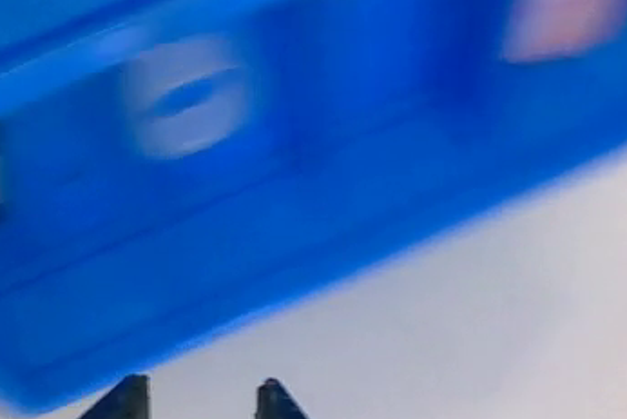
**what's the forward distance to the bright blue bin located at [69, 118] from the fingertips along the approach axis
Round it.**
About 7 inches.

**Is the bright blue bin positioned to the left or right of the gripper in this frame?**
Left.

